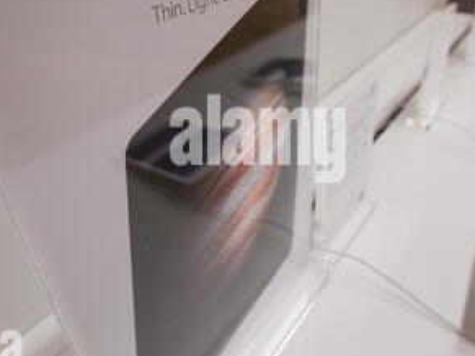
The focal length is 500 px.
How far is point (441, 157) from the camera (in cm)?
79.8
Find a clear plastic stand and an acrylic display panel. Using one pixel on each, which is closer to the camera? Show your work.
Clear plastic stand: at (435, 67), depth ≈ 85.5 cm
Acrylic display panel: at (108, 102), depth ≈ 27.0 cm
Depths: 27.0 < 85.5
Closer to the camera: acrylic display panel
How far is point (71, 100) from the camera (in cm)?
25.1
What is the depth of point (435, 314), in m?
0.53
